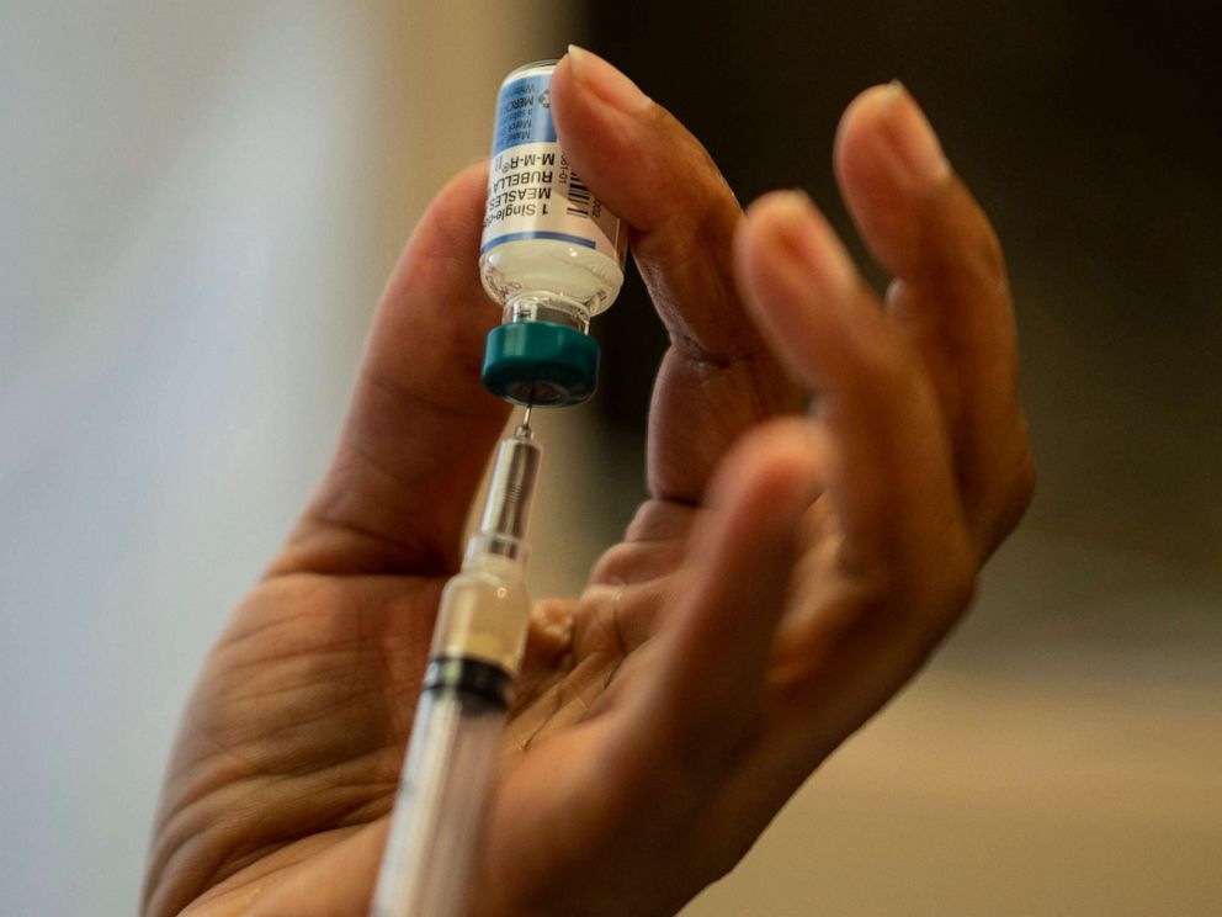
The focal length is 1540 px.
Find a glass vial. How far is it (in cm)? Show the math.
Position in the image: (543, 253)
Edges: (531, 65), (553, 403)
Span in the image = √((553 − 531)² + (403 − 65)²) = 339 px
Physical span ≈ 3.9 cm
Distance from the camera = focal length × physical span / span in the image = 1540 × 3.9 / 339 = 17.7 cm
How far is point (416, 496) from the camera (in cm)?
20.8
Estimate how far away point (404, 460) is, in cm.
20.7
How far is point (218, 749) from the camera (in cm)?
19.7
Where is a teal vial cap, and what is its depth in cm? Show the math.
Position in the image: (540, 364)
Edges: (484, 358), (598, 369)
Span in the image = √((598 − 484)² + (369 − 358)²) = 115 px
Physical span ≈ 1.3 cm
Distance from the camera = focal length × physical span / span in the image = 1540 × 1.3 / 115 = 17.4 cm
